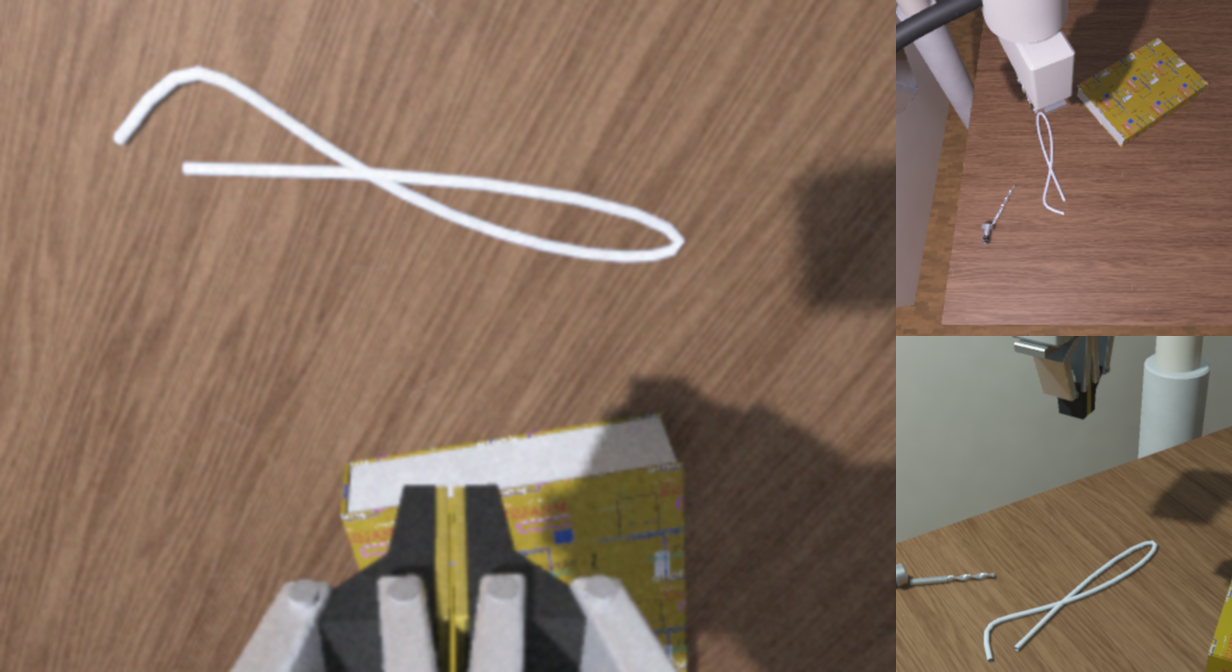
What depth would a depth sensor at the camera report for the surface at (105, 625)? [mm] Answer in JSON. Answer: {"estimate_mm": 427}
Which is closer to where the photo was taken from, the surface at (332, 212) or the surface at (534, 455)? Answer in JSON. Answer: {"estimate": "surface at (332, 212)"}
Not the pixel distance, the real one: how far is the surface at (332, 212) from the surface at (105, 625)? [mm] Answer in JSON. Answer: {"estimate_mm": 262}
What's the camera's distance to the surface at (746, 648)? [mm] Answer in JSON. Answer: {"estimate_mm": 459}
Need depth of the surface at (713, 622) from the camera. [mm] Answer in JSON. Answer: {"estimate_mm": 446}
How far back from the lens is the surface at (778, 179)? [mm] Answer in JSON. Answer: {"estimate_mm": 309}
